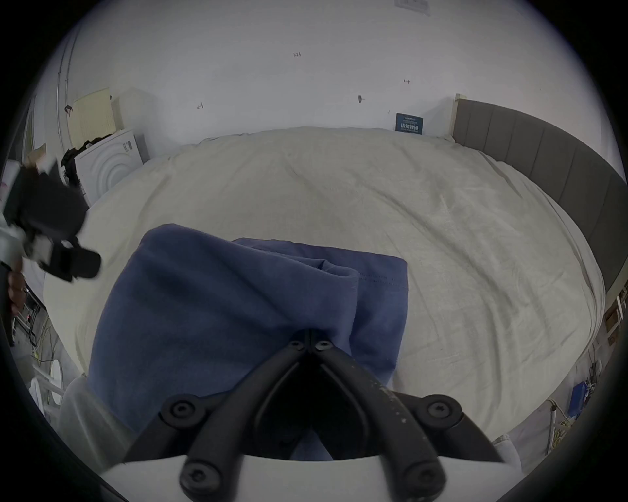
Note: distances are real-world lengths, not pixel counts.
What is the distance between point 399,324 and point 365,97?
1.139 metres

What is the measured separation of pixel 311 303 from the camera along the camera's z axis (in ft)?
0.326

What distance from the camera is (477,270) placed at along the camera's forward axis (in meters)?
0.147

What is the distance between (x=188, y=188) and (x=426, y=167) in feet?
1.685

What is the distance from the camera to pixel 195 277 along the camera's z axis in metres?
0.100

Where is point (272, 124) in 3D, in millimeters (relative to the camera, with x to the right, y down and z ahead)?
(-243, -743, 904)

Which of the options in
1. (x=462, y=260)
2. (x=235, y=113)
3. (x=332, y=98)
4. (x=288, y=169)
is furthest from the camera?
(x=235, y=113)

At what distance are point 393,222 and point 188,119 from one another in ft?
4.591

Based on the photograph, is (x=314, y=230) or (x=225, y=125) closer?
(x=314, y=230)

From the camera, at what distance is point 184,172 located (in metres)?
0.396

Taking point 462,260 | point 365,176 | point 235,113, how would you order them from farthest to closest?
point 235,113
point 365,176
point 462,260

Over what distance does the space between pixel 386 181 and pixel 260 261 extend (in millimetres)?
267

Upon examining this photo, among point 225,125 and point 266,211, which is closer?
point 266,211

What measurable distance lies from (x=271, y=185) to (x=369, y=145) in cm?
34.7

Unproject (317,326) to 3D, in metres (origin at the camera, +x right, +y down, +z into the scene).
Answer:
(0.002, 0.042, 0.099)

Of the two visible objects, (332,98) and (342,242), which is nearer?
(342,242)

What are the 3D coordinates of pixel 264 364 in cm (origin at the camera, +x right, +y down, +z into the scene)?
(-2.2, 4.9, 7.0)

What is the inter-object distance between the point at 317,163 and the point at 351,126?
80.3 centimetres

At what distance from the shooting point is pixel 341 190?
0.261 m

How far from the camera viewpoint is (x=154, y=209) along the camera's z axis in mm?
262

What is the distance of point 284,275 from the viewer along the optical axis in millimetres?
101

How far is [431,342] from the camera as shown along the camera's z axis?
109mm

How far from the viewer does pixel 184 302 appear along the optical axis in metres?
0.099
